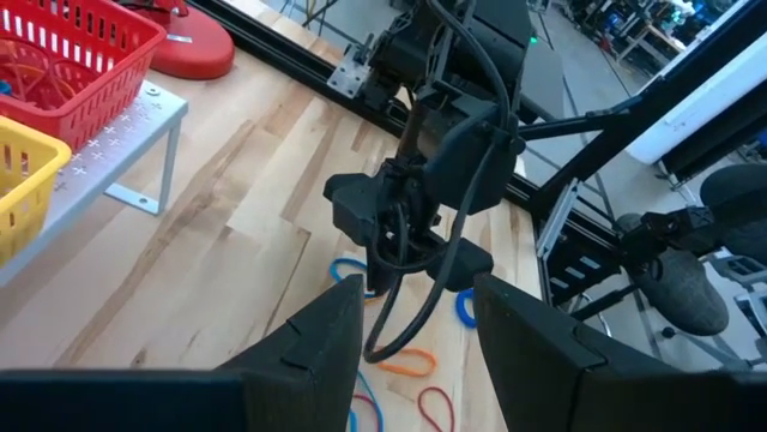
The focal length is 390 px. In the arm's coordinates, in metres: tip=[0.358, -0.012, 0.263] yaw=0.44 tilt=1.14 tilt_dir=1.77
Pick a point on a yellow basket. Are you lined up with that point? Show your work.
Yellow basket: pixel (36, 154)
Spot straight below the gripper: below the picture
Error right in the picture ≈ -0.145 m
Error up in the picture ≈ 0.080 m
Picture right, in the arm's axes = (cos(yaw), sin(yaw)) = (cos(0.44), sin(0.44)) = (0.905, 0.426)
Picture up, in the arm's axes = (-sin(yaw), cos(yaw)) = (-0.426, 0.905)
Move = error right * picture right + error up * picture up = -0.145 * (0.905, 0.426) + 0.080 * (-0.426, 0.905) = (-0.165, 0.011) m
Target = tip + move = (0.358, -0.012) + (-0.165, 0.011) = (0.193, -0.001) m
Distance to move = sqrt((-0.165)^2 + 0.011^2) = 0.165 m
Lined up (within 0.02 m)? 0.165 >= 0.02, so no
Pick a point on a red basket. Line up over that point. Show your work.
Red basket: pixel (78, 43)
Spot straight below the gripper: below the picture
Error right in the picture ≈ -0.187 m
Error up in the picture ≈ 0.205 m
Picture right, in the arm's axes = (cos(yaw), sin(yaw)) = (cos(0.44), sin(0.44)) = (0.905, 0.426)
Picture up, in the arm's axes = (-sin(yaw), cos(yaw)) = (-0.426, 0.905)
Move = error right * picture right + error up * picture up = -0.187 * (0.905, 0.426) + 0.205 * (-0.426, 0.905) = (-0.257, 0.106) m
Target = tip + move = (0.358, -0.012) + (-0.257, 0.106) = (0.101, 0.094) m
Distance to move = sqrt((-0.257)^2 + 0.106^2) = 0.278 m
Lined up already (within 0.02 m)? 0.278 >= 0.02, so no
